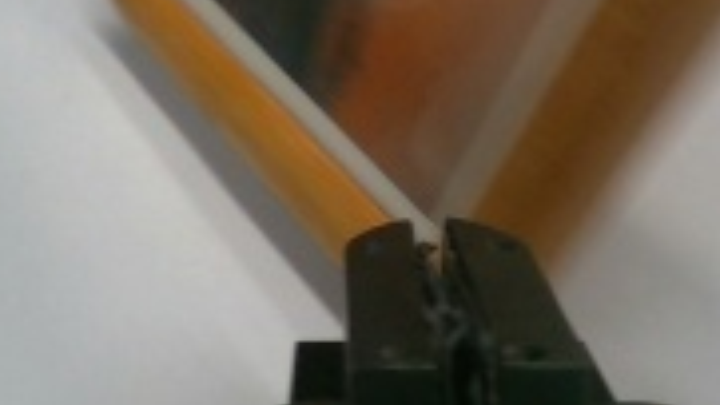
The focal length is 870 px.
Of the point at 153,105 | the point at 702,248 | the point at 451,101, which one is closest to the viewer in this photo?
the point at 451,101

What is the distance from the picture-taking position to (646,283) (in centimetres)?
16.5

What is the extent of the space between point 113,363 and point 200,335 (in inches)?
0.64

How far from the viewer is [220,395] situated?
0.152m

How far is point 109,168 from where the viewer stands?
0.598 feet

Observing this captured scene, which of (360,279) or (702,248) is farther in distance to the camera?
(702,248)

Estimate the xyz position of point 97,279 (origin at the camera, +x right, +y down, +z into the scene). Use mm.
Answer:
(-50, 15, 165)

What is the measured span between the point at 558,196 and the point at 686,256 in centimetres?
4.8

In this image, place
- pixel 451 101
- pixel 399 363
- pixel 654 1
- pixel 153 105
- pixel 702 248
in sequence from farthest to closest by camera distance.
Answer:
pixel 153 105 → pixel 702 248 → pixel 451 101 → pixel 654 1 → pixel 399 363

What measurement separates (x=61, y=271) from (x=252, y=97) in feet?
0.164

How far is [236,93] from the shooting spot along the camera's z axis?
170 mm

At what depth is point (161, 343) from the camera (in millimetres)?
158

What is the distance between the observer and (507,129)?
5.52 inches

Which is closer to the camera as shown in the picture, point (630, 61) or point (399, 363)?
point (399, 363)

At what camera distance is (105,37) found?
20.6 cm

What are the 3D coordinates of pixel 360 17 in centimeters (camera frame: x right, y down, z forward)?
(0.0, -3.3, 15.8)

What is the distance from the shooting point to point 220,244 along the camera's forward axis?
0.171 m

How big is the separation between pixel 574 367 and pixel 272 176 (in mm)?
96

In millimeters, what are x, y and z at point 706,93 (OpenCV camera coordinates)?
(79, -25, 198)

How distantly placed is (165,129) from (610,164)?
99 mm

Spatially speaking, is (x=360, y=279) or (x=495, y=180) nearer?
(x=360, y=279)

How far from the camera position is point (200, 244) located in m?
0.171

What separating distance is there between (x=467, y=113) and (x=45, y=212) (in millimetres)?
88
